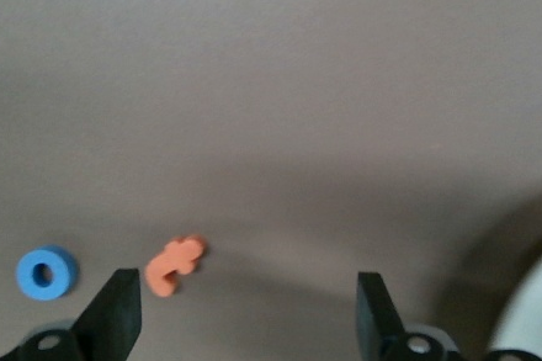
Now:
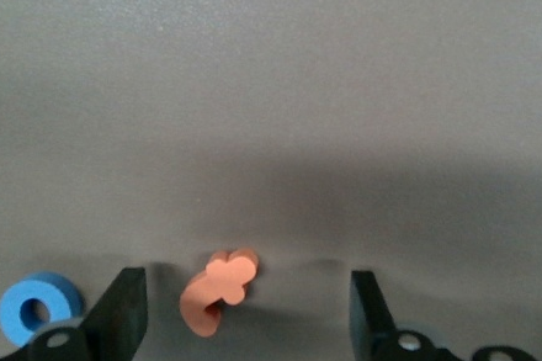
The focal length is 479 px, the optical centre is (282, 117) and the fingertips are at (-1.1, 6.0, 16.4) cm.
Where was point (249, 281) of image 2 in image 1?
[196, 257]
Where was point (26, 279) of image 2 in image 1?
[37, 249]
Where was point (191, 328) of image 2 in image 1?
[152, 290]
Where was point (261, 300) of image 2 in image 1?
[209, 271]
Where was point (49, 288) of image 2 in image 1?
[54, 257]
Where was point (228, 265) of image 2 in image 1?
[181, 246]
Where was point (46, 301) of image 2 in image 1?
[51, 266]
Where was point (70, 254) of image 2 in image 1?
[70, 232]
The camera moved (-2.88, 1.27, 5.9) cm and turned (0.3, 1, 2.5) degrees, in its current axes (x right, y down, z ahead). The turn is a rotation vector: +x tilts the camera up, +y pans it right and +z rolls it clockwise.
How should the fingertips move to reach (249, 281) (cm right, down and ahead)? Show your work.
Match in image 1: (196, 257)
Lens distortion: small
Corrected for the turn = (196, 257) rotated by (-0.3, -1, -2.5) degrees = (193, 264)
Parallax in x = 193 - 249 = -56 px
Pixels from centre = 193 - 282 = -89 px
Depth = (focal length · move right - pixels from centre · move ahead) / parallax = (479 · (-2.88) - (-89) · 5.9) / (-56) = (-1379.52 - (-525.1)) / (-56) = -854.42 / (-56) = 15.3 cm
Right of the camera = (x - centre x) · depth / focal length = (249 - 282) · 15.3 / 479 = -1.1 cm
Down from the camera = (y - centre y) · depth / focal length = (281 - 117) · 15.3 / 479 = 5.2 cm
From the fingertips = (right, down, depth) - fingertips = (-1.1, 5.2, 15.3) - (-1.1, 6.0, 16.4) = (0.0, -0.8, -1.1) cm
Between the fingers? yes
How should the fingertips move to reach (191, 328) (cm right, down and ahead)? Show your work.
Match in image 1: (152, 290)
Lens distortion: small
Corrected for the turn = (152, 290) rotated by (-0.3, -1, -2.5) degrees = (151, 299)
Parallax in x = 151 - 191 = -40 px
Pixels from centre = 151 - 282 = -131 px
Depth = (focal length · move right - pixels from centre · move ahead) / parallax = (479 · (-2.88) - (-131) · 5.9) / (-40) = (-1379.52 - (-772.9)) / (-40) = -606.62 / (-40) = 15.2 cm
Right of the camera = (x - centre x) · depth / focal length = (191 - 282) · 15.2 / 479 = -2.9 cm
Down from the camera = (y - centre y) · depth / focal length = (328 - 117) · 15.2 / 479 = 6.7 cm
From the fingertips = (right, down, depth) - fingertips = (-2.9, 6.7, 15.2) - (-1.1, 6.0, 16.4) = (-1.8, 0.7, -1.2) cm
Between the fingers? yes
